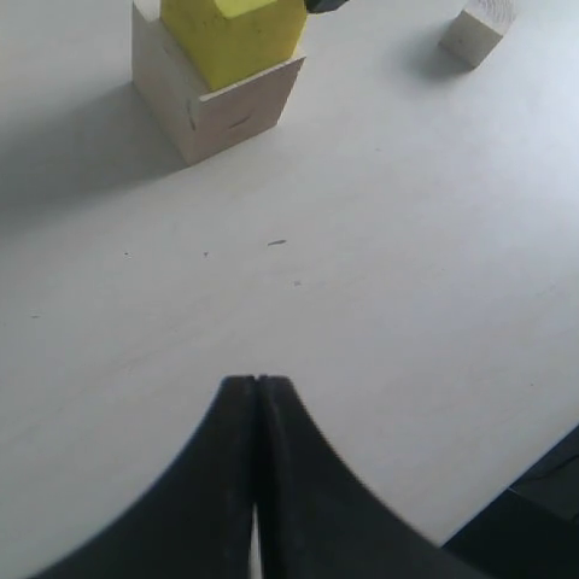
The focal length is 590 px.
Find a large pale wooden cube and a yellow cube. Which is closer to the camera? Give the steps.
Large pale wooden cube: pixel (205, 121), depth ≈ 37.2 cm
Yellow cube: pixel (235, 39), depth ≈ 31.6 cm
Comparison: 31.6 < 37.2
Answer: yellow cube
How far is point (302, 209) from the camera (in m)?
0.428
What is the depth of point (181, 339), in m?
0.378
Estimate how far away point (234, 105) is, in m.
0.377
